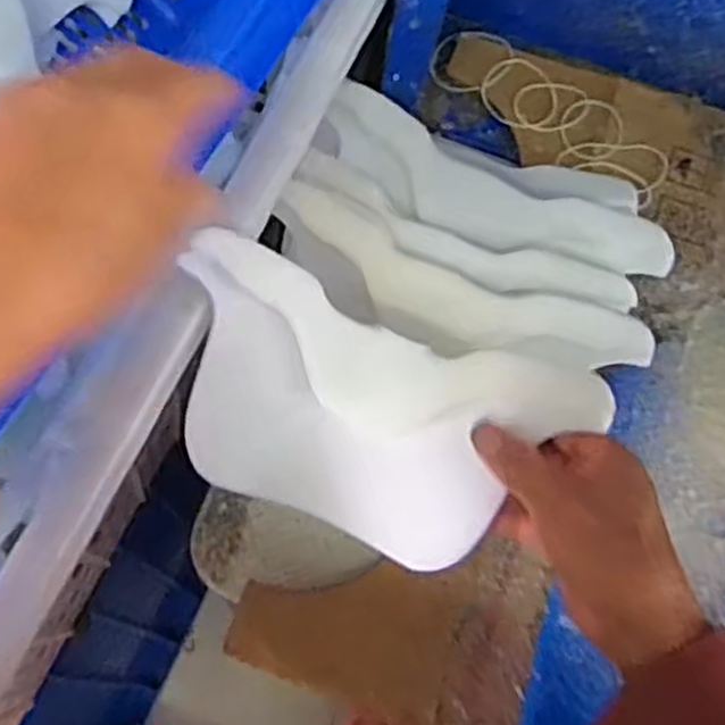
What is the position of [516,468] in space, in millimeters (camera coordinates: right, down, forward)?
(76, 52, 455)

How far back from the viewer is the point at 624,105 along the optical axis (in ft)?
2.188

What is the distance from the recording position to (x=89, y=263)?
10.32 inches

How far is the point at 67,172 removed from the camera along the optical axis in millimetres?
257

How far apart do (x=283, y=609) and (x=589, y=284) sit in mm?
270

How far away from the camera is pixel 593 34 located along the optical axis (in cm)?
66.6

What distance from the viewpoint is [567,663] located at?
1.773ft

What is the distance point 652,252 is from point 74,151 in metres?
0.413

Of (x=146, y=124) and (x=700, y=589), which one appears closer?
(x=146, y=124)

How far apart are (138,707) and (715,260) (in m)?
0.799

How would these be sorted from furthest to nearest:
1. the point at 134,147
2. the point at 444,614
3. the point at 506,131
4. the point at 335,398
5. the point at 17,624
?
the point at 506,131
the point at 444,614
the point at 335,398
the point at 17,624
the point at 134,147

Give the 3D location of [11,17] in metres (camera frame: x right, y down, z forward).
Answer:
(-0.248, -0.244, 0.597)

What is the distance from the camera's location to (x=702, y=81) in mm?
672

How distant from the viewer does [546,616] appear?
0.548 metres

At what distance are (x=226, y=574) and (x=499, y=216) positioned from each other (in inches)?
11.23

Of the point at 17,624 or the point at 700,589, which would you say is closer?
the point at 17,624

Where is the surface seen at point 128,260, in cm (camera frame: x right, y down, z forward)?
(-7.4, -3.2, 27.5)

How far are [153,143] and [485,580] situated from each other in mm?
365

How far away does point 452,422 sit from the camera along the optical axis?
1.603 ft

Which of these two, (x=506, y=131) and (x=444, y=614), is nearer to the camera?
(x=444, y=614)

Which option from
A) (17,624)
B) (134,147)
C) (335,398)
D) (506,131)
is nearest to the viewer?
(134,147)

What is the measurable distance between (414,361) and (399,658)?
0.179 metres

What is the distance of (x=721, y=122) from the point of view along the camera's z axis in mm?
670
